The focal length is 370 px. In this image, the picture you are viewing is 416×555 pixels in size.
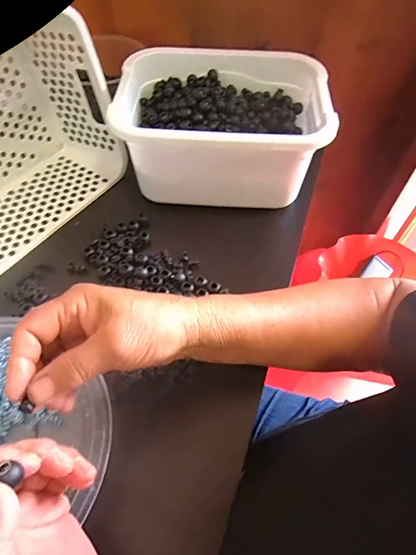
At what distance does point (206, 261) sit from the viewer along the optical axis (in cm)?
52.9

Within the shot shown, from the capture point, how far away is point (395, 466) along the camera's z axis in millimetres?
369

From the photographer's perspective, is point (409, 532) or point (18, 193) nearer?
point (409, 532)

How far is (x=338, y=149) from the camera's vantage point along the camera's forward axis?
2.758 ft

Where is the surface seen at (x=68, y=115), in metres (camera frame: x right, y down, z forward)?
(-0.194, -0.225, 0.512)

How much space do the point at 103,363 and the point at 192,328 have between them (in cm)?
6.7

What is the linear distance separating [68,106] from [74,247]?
200mm

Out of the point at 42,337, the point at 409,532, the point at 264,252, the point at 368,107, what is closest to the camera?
the point at 42,337

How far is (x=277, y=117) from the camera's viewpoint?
506 mm

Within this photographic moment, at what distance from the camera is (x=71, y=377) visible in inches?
9.03

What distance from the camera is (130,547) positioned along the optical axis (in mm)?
300

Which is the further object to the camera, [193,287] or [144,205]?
[144,205]

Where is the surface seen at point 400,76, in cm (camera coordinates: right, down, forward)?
(34.5, -36.1, 66.1)

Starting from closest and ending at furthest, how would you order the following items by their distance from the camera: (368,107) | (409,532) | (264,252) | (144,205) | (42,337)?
(42,337) < (409,532) < (144,205) < (264,252) < (368,107)

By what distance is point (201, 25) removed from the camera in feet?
2.085

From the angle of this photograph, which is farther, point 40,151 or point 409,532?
point 40,151

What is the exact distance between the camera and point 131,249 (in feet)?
1.459

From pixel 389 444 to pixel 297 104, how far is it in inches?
17.02

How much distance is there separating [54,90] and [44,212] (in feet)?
0.535

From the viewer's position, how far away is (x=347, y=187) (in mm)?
894

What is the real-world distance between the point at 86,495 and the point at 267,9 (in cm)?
68.8

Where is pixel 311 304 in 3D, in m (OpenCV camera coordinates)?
(0.089, 0.023, 0.317)

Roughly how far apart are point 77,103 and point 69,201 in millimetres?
129
